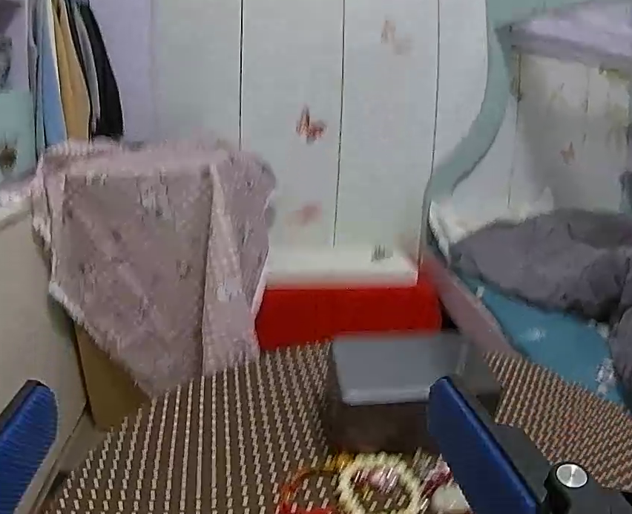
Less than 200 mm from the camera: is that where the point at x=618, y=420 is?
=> No
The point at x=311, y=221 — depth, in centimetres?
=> 189.0 cm
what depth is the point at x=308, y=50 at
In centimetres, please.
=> 166.4 cm
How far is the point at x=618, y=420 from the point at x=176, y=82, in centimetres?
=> 174.0 cm
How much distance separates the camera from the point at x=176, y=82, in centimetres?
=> 164.2 cm
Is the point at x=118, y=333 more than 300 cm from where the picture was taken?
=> No
